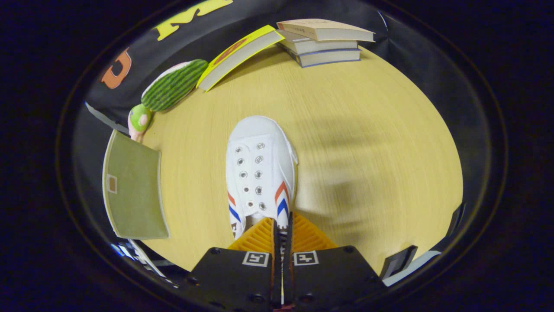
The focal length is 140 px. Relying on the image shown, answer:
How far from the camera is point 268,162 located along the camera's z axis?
152 millimetres

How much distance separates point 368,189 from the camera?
0.493ft

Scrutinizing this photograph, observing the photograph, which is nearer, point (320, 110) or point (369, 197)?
point (369, 197)

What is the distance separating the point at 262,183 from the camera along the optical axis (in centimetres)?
14.4

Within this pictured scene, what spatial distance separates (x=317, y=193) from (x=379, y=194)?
87 mm

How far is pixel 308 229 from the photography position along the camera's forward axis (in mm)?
107

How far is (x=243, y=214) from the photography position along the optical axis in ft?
0.436

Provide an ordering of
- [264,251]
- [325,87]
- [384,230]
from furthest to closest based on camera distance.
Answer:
[325,87] > [384,230] > [264,251]

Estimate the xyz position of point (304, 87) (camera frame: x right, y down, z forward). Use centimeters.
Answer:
(4.5, -15.8, 23.9)

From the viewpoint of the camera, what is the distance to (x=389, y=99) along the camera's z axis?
189 mm

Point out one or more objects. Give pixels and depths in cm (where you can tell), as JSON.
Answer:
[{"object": "small green-and-pink toy", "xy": [139, 119]}, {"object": "green striped plush toy", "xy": [173, 84]}, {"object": "olive-green storage box", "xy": [132, 191]}, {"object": "white canvas shoe", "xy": [259, 173], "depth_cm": 14.9}, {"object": "yellow-covered book", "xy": [238, 53]}, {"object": "wooden table", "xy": [355, 143], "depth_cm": 17.7}]

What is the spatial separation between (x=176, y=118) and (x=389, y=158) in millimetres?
517

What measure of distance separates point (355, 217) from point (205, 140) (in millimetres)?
290

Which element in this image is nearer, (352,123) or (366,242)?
(366,242)

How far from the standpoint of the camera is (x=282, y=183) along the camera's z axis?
0.142m

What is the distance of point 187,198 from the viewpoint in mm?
205

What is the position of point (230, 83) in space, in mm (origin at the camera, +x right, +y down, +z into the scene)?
(-135, -227, 307)

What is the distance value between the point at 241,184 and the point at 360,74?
0.352 m
